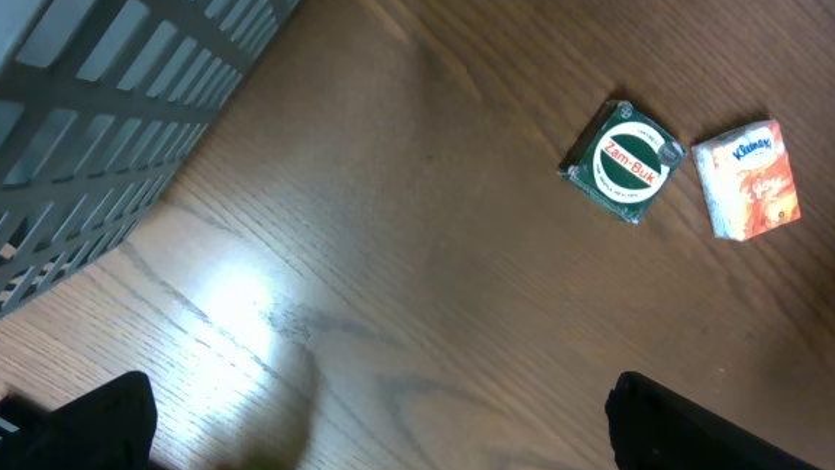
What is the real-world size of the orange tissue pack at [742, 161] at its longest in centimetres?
7.6
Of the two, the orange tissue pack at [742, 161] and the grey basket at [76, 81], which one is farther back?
orange tissue pack
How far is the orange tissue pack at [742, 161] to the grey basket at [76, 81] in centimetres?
38.7
